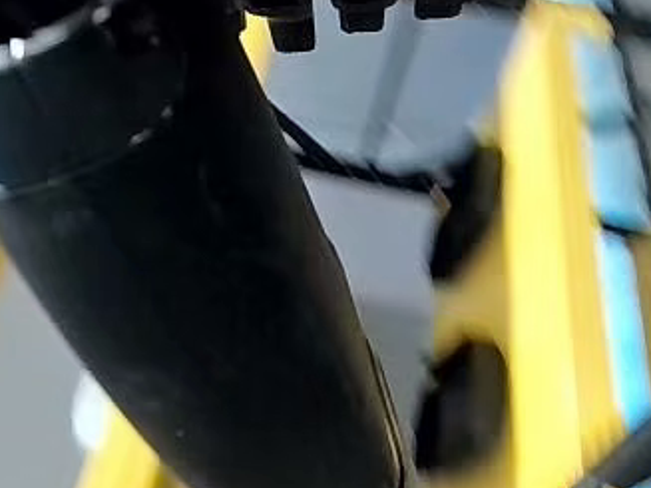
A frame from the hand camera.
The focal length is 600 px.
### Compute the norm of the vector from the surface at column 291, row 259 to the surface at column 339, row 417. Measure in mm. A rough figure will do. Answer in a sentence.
Measured point to point, the surface at column 291, row 259 and the surface at column 339, row 417 are 30 millimeters apart.

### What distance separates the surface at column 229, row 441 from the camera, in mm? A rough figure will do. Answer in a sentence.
The camera is separated from the surface at column 229, row 441 by 86 millimeters.

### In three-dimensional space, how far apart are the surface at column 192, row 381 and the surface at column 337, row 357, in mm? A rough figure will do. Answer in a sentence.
distance from the surface at column 192, row 381 to the surface at column 337, row 357 is roughly 21 millimeters

